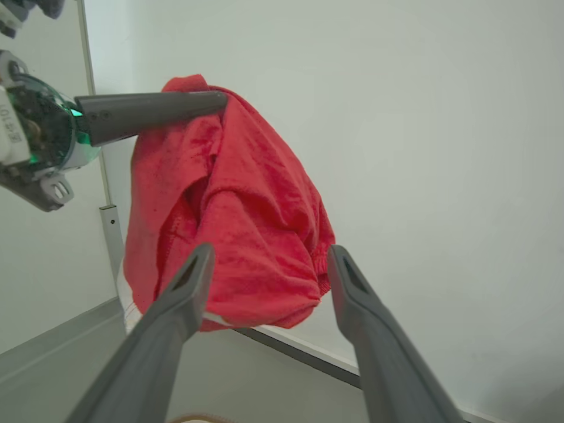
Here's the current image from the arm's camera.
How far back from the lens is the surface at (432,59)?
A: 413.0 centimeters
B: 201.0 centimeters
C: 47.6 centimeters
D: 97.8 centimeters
C
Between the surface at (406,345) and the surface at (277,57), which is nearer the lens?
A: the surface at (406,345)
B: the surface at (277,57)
A
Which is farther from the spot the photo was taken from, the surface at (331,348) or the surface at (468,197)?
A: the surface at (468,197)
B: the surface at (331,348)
B
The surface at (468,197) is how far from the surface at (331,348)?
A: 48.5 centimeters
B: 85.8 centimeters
A
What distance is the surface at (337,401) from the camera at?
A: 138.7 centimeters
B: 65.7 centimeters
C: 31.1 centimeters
B
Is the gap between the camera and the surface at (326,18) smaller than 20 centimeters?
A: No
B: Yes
A
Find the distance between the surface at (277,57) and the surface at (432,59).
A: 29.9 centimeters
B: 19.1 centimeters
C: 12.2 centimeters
A
